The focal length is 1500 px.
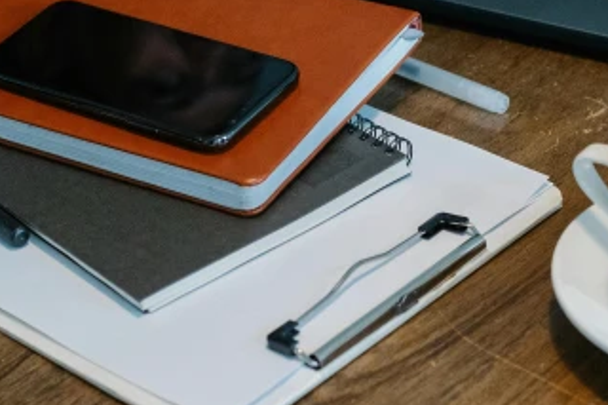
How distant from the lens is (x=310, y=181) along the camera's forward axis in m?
0.75

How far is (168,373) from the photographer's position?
67cm

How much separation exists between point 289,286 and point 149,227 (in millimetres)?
78

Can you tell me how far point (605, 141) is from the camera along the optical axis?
789 mm

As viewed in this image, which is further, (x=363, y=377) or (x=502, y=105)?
(x=502, y=105)

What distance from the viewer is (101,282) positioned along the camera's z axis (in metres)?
0.72

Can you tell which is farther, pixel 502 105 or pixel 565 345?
pixel 502 105

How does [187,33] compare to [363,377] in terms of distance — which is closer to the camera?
[363,377]

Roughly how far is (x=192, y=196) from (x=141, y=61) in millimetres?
95

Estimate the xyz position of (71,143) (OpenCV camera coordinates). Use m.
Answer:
(-0.12, -0.03, 0.77)

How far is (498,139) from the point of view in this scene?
2.64ft

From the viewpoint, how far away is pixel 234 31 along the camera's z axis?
83cm

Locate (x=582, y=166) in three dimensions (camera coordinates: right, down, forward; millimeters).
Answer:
(124, -16, 662)

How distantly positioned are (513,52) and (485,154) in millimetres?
117

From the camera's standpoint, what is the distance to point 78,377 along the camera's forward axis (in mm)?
686

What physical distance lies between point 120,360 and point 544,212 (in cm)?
22

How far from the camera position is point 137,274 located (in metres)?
0.70

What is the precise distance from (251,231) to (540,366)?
154 mm

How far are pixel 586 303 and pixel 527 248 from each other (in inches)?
3.1

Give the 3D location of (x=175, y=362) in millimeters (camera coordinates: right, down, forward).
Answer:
(-57, 71, 671)

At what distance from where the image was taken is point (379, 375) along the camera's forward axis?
2.20 feet
